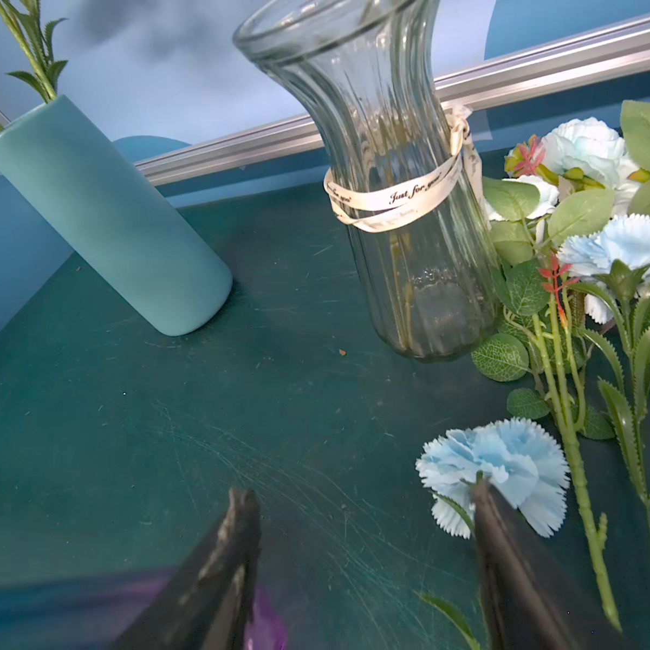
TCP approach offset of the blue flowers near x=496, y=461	66 mm
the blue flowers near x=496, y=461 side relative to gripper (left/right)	right
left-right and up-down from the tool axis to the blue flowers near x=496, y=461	right by 67 mm / down by 54 mm
